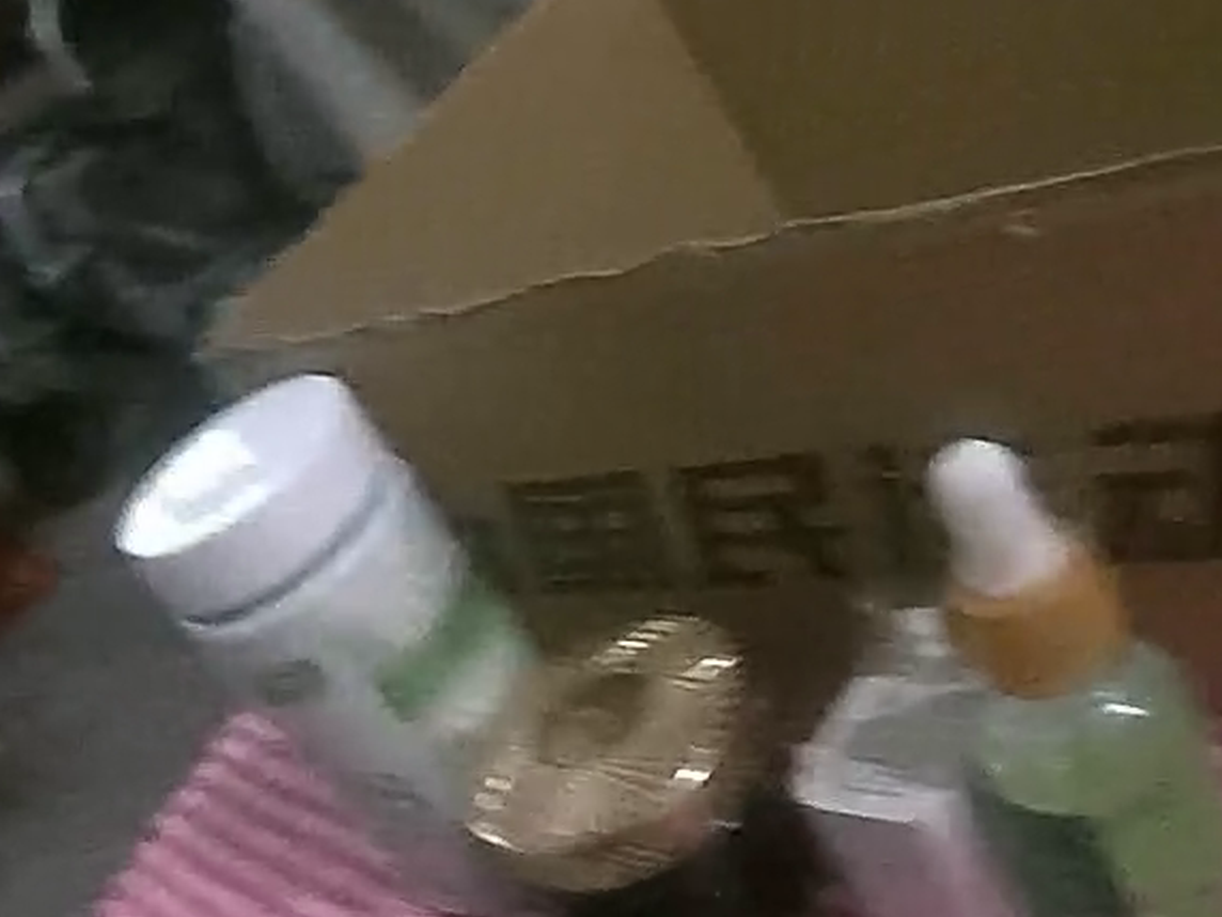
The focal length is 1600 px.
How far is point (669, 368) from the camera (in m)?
0.254
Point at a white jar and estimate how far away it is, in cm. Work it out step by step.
Location: (280, 533)
Edges: (280, 722), (467, 559)
Size in the image = √((467 − 280)² + (722 − 559)²) = 248 px
Real size ≈ 4.5 cm
Distance = focal length × real size / size in the image = 1600 × 4.5 / 248 = 29.0 cm
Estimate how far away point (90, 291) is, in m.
1.658
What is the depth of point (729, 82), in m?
0.459
